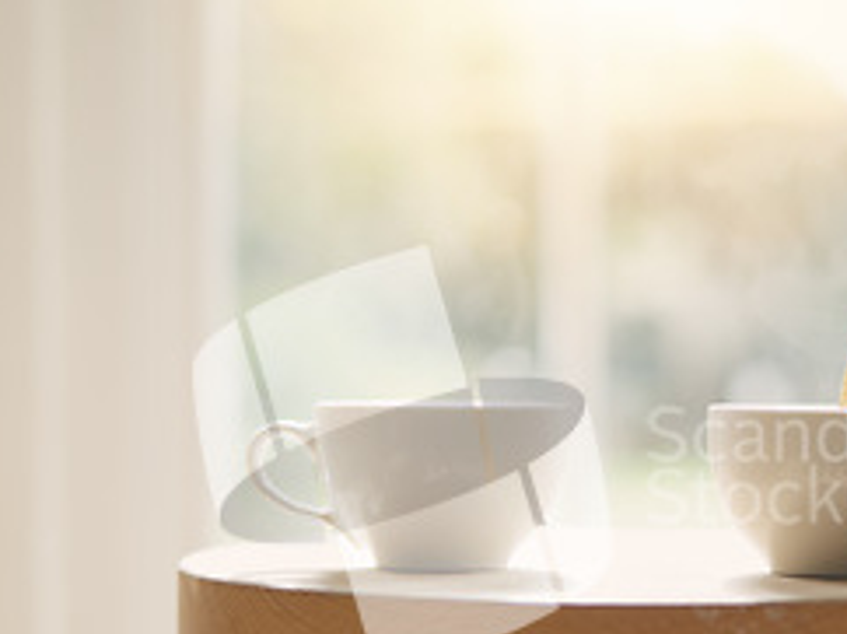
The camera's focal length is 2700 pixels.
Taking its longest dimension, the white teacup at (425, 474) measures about 0.115 m.
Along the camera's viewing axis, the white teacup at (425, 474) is 1.020 m out.
